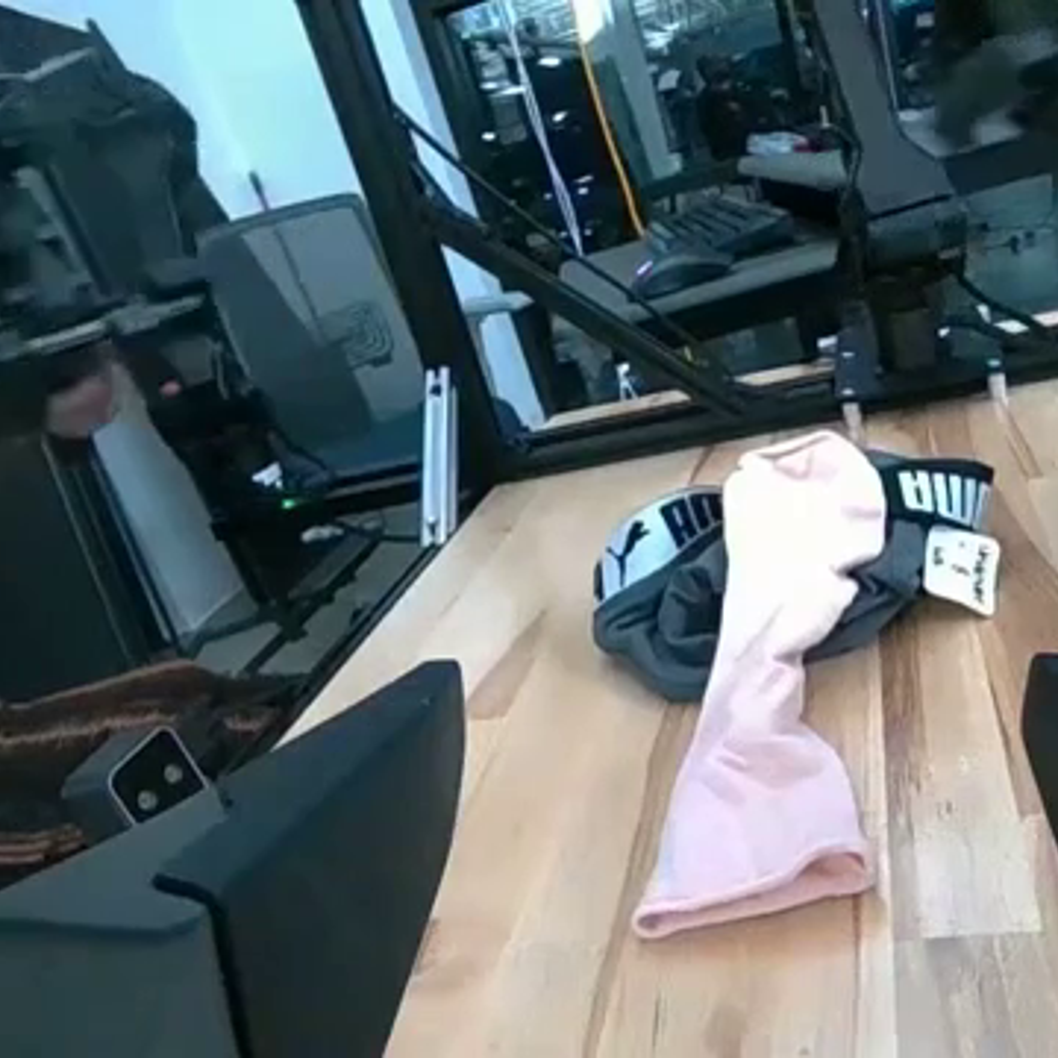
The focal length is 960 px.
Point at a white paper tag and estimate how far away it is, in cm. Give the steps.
Position in the image: (962, 553)
Endpoints: (924, 567), (997, 574)
Apparent size = sqrt((997 - 924)**2 + (574 - 567)**2) = 73 px
Physical size ~ 3.3 cm
Distance from the camera = focal length * physical size / apparent size = 960 * 3.3 / 73 = 43.4 cm
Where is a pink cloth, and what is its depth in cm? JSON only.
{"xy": [759, 847], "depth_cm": 32.9}
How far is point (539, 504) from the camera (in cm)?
75.8
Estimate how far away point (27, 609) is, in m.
2.06
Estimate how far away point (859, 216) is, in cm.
67.1
